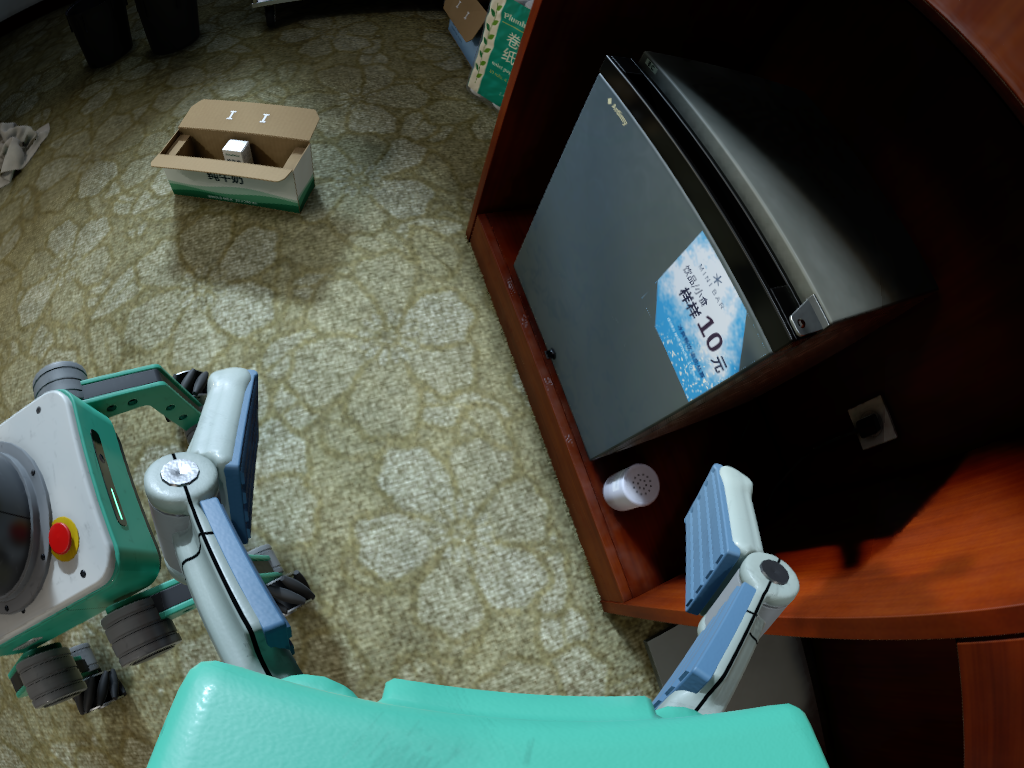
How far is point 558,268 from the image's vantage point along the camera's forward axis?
0.735 meters

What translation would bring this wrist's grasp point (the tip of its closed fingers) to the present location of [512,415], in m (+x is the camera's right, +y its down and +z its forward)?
(0.007, 0.041, 0.792)

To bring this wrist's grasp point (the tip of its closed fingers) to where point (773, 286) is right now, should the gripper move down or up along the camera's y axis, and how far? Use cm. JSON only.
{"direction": "up", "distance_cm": 11.4}

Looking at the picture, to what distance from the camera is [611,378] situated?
2.195 feet

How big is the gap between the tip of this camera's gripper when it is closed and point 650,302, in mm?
467

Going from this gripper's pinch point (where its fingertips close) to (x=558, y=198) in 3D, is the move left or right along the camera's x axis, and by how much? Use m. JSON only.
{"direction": "right", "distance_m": 0.076}

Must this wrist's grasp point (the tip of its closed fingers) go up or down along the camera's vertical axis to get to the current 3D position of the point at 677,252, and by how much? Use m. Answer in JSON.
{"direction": "up", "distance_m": 0.161}

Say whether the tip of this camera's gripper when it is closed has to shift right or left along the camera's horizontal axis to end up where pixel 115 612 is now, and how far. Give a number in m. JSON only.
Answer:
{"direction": "left", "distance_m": 0.428}

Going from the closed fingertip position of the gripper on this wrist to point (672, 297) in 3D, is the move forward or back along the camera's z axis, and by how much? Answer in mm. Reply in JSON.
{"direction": "forward", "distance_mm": 379}

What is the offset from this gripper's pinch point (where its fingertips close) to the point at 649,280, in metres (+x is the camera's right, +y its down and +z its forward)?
(0.168, -0.141, 0.409)

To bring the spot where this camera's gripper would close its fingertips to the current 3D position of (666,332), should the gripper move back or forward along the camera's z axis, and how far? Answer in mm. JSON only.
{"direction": "forward", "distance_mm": 404}

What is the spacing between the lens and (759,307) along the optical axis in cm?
39.1

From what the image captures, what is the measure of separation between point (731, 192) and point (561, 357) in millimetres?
433

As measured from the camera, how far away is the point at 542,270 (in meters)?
0.789

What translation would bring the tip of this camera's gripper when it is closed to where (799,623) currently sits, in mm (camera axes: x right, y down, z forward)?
(292, 218, 245)

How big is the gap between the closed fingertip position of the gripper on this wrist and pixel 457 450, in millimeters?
754

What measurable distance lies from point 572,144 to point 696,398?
15.06 inches

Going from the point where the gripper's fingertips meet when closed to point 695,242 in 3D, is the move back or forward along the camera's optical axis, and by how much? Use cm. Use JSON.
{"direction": "forward", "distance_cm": 32.1}

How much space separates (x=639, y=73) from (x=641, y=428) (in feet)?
1.507

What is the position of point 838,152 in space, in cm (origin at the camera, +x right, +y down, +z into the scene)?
(48.4, -34.3, 52.9)
